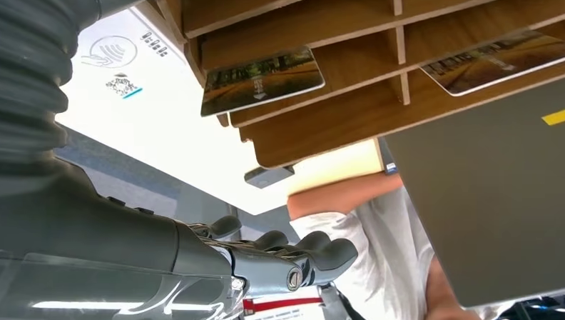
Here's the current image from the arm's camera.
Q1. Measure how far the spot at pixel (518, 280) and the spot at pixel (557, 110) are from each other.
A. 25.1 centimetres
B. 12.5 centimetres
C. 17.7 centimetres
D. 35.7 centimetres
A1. C

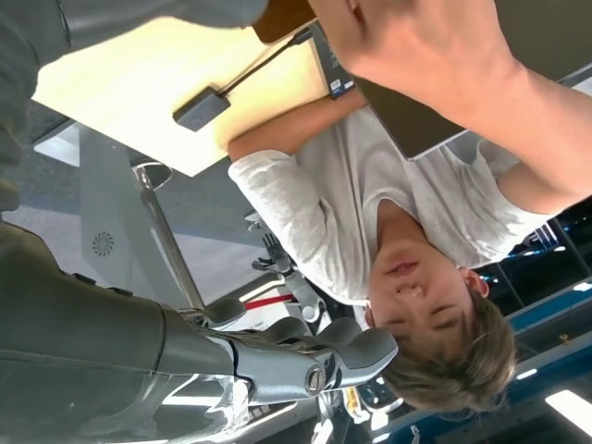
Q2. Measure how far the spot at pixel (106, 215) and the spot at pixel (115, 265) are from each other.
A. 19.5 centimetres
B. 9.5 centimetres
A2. A

